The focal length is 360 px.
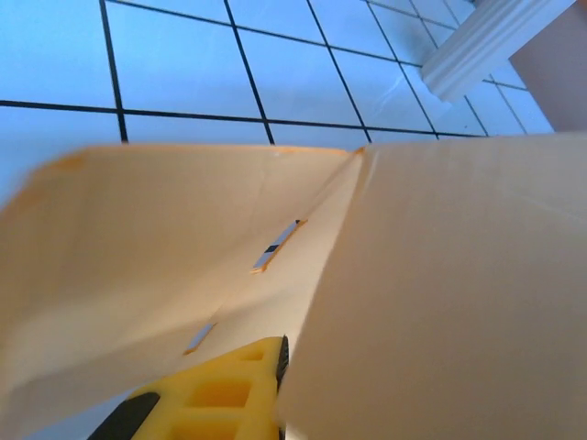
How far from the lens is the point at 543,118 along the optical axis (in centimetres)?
53.9

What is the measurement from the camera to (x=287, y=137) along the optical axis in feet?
0.900

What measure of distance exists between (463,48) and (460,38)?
1.2cm

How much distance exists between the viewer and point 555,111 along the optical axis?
1.865 ft

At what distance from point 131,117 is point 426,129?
0.282 meters

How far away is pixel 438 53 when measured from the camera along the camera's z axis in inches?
15.71

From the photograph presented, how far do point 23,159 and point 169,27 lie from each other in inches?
5.94

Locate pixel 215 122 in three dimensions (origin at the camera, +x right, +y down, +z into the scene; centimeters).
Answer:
(-5.2, -6.8, 24.9)

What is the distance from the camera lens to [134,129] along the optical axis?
218 mm

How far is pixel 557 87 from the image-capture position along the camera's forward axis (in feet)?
1.866

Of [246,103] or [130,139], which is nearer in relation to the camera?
[130,139]

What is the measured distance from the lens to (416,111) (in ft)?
1.241

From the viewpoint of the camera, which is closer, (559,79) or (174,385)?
(174,385)

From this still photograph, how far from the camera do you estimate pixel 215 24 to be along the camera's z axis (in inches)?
11.59

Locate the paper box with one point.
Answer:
[440, 302]

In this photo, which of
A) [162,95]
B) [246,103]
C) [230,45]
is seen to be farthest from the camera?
[230,45]

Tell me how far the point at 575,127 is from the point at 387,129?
0.410 m

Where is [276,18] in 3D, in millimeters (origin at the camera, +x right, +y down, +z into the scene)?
(-14, -190, 337)
